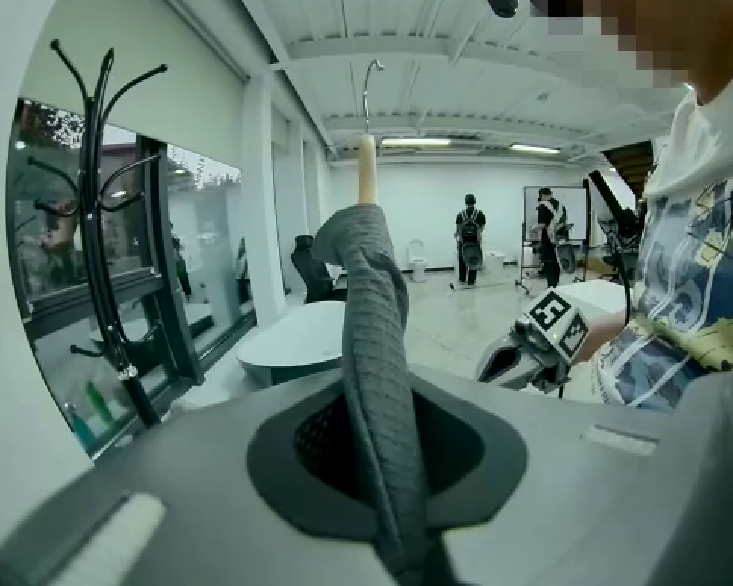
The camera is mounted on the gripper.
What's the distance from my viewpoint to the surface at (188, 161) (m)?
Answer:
1.043 m
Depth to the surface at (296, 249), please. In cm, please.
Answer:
250.1 cm
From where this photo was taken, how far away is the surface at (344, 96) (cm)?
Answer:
219.5 cm
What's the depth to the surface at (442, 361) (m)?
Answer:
1.970 m
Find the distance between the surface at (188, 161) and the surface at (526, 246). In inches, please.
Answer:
171.7 in
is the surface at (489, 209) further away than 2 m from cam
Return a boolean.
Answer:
True
